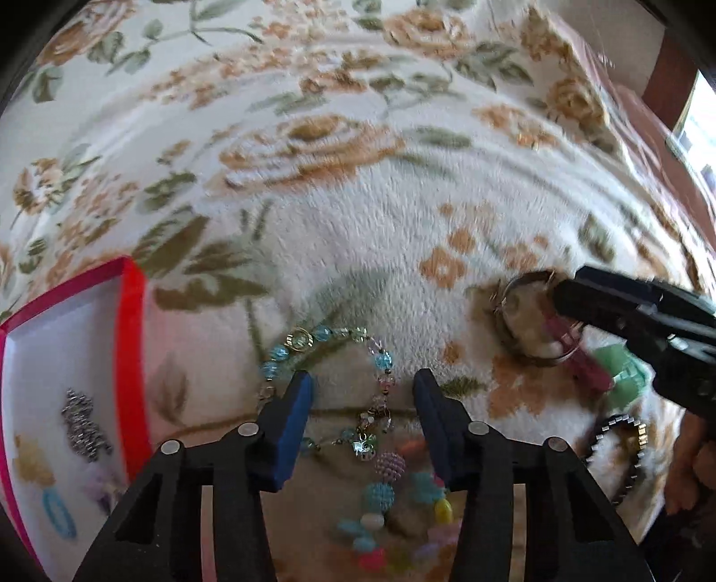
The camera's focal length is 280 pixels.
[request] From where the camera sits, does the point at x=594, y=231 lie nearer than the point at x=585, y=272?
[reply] no
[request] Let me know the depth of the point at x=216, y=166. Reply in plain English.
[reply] The estimated depth of the point at x=216, y=166 from the camera is 17.9 cm.
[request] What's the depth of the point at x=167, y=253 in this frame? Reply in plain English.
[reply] From the lens, the point at x=167, y=253 is about 15.0 cm away.
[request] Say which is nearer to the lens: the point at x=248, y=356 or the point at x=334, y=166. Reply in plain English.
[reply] Of the point at x=334, y=166 and the point at x=248, y=356, the one nearer the lens is the point at x=248, y=356.
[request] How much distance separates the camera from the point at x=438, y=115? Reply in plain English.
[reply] The distance from the camera to the point at x=438, y=115 is 23.4 cm.
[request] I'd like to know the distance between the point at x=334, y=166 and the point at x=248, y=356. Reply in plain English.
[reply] The straight-line distance between the point at x=334, y=166 and the point at x=248, y=356 is 14.0 cm.
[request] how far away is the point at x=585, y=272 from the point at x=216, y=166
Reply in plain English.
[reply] The direct distance between the point at x=216, y=166 and the point at x=585, y=272 works out to 27.6 cm.
